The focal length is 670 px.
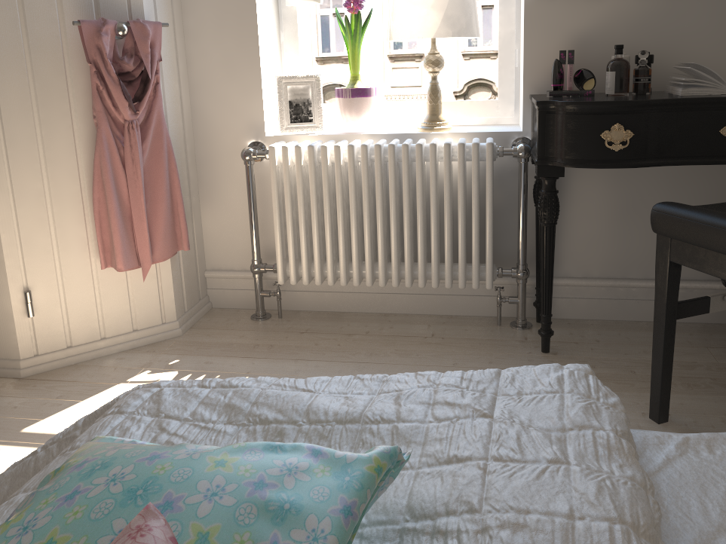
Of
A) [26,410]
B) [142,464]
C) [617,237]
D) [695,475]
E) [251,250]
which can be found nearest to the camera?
[142,464]

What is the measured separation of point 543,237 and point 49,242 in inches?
62.3

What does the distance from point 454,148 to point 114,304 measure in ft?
4.23

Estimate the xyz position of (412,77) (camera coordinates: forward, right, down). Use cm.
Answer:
(256, 19, -76)

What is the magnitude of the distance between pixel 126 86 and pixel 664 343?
1795 millimetres

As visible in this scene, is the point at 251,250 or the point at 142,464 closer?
the point at 142,464

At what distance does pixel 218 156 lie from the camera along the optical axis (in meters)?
2.54

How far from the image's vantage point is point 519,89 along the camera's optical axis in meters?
2.51

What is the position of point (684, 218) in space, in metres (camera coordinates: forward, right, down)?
(1.54, 0.75, -0.13)

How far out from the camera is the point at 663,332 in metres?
1.70

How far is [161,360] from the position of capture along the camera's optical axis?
2.28m

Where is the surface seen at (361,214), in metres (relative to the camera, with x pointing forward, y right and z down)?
(2.43, -0.01, -0.21)

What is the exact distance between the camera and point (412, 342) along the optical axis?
234 centimetres

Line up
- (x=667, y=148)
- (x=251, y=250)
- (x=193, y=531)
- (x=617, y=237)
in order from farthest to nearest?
(x=251, y=250)
(x=617, y=237)
(x=667, y=148)
(x=193, y=531)

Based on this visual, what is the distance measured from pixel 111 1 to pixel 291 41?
29.1 inches

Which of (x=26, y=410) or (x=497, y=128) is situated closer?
(x=26, y=410)

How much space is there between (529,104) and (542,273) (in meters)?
0.61

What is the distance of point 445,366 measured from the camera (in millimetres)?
2151

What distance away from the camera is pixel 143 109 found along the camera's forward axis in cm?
220

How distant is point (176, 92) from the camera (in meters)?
2.38

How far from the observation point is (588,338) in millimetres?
2304

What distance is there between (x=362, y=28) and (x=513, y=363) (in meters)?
1.33

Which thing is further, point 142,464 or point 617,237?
point 617,237
